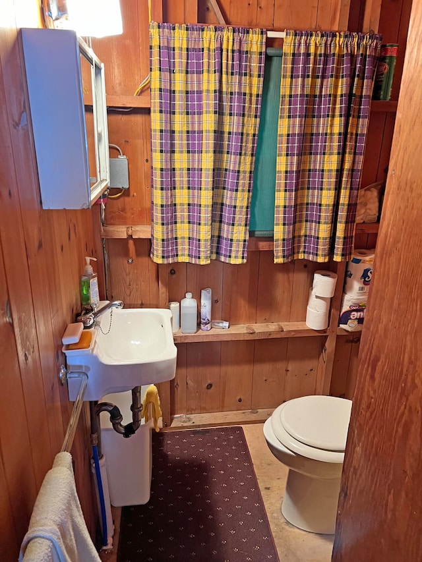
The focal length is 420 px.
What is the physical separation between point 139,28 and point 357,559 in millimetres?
2023

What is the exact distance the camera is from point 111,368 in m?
1.33

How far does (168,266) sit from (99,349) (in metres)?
0.85

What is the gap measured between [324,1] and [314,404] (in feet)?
5.94

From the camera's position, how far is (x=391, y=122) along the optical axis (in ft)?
6.89

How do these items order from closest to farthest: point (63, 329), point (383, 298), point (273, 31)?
point (383, 298)
point (63, 329)
point (273, 31)

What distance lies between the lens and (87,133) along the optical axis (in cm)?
121

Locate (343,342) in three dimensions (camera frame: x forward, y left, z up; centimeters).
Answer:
(243, -77, -36)

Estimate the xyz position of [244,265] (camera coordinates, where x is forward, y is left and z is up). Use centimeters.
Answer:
(221, -18, 8)

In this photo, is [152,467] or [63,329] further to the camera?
[152,467]

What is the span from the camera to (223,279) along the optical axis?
2.22m

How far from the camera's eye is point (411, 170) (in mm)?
738

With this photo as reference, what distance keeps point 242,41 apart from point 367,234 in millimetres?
1150

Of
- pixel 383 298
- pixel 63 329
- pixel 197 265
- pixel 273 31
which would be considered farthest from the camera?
pixel 197 265

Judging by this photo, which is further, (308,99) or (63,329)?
(308,99)

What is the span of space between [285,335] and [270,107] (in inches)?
45.7

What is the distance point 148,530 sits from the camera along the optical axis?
1.74m

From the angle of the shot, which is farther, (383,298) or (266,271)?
(266,271)

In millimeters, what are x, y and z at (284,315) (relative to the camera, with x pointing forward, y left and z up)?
(2334, -410, -191)

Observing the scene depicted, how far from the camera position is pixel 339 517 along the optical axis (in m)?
1.05

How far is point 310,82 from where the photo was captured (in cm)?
186

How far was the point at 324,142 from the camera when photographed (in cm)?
194

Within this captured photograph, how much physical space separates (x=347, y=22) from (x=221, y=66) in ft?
2.13
